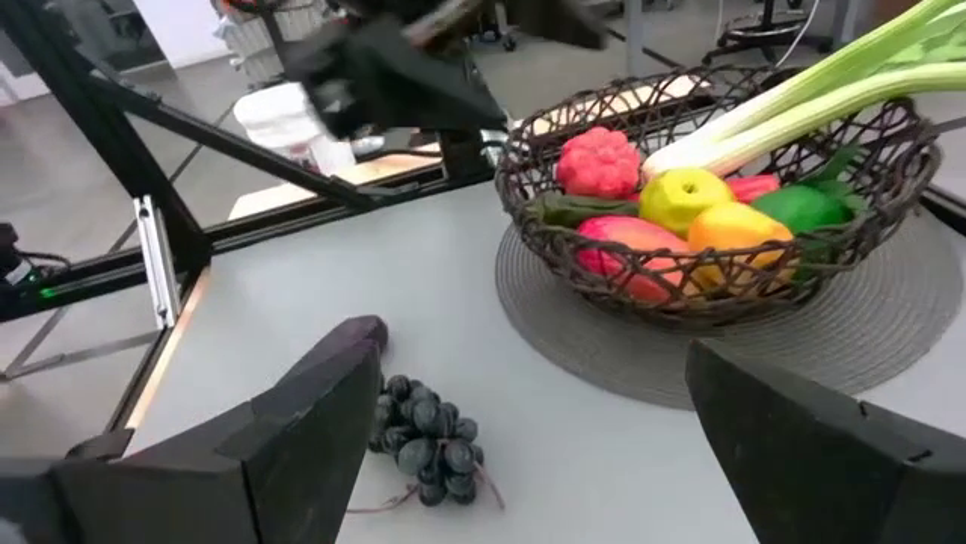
How far must I push the gripper forward so the fingertips line up with the yellow-green apple @ (684, 194)? Answer in centimeters. 28.0 centimeters
Quick one: lateral offset from the jaws to the yellow-green apple @ (684, 194)? Answer in centimeters. 14.4 centimeters right
